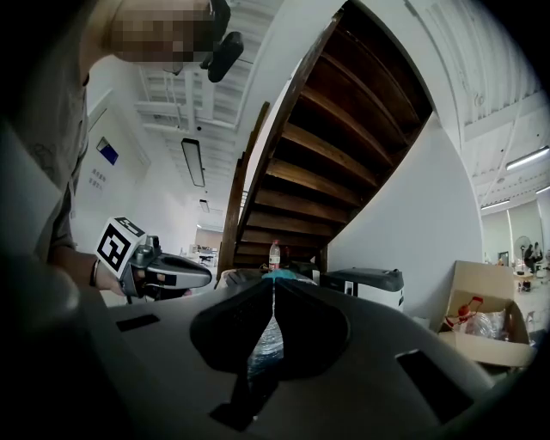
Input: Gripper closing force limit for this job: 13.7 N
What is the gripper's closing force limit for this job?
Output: 13.7 N
Input: How far apart, point to point, are the wooden staircase seen at (344, 128) and the point at (183, 165)? Roughly is fine. Say it as you would aloud.
Output: two hundred sixty-two centimetres
Input: Order the wooden staircase seen at (344, 128) and the point at (199, 135) by distance to the camera: which is closest?
Output: the wooden staircase seen at (344, 128)
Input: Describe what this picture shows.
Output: A fisheye view past dark gripper fingers shows an indoor space with a brown staircase overhead, a bottle, a box of items on the right, and a person on the left holding a device with a black and white marker.
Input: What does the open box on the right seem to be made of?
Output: Cardboard
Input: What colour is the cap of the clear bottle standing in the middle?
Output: Red
